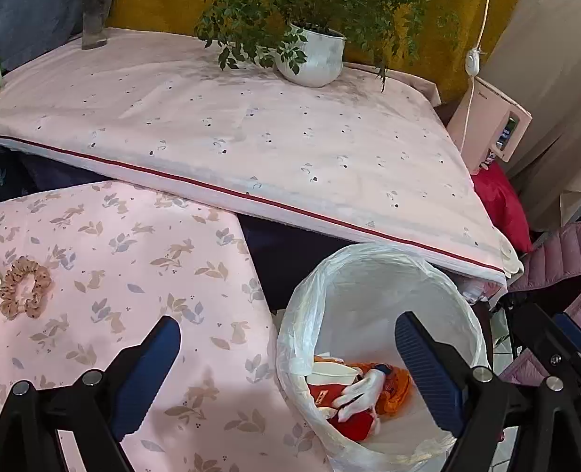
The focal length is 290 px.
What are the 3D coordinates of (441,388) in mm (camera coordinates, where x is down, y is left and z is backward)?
(47, -46, -71)

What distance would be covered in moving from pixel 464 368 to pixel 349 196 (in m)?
0.314

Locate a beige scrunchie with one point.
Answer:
[26,288]

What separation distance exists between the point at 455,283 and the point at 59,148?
662 millimetres

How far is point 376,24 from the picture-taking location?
43.4cm

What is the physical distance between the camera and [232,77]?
0.557 m

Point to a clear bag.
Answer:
(379, 267)

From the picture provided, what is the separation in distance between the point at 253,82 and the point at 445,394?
629 millimetres

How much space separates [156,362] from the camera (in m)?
0.088

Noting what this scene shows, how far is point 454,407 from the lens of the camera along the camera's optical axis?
0.061 metres

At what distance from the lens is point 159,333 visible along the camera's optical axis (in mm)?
94

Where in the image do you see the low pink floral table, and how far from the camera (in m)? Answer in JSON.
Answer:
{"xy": [96, 258], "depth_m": 0.267}

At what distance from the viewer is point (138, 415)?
0.227 ft

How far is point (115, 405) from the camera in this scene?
60 mm

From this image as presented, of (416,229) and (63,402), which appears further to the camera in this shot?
(416,229)

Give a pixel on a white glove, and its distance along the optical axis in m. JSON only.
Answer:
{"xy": [362, 392], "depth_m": 0.345}

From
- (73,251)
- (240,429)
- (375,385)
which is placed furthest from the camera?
(375,385)

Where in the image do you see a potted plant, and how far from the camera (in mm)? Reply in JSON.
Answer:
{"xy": [313, 55], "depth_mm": 532}

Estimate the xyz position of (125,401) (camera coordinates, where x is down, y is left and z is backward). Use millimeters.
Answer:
(49, 48, -64)

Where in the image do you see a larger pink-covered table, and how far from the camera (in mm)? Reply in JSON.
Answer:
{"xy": [238, 131], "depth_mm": 416}

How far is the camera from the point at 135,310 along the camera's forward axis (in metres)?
0.245

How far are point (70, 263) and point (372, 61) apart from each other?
0.903 m

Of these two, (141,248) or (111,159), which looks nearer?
(141,248)
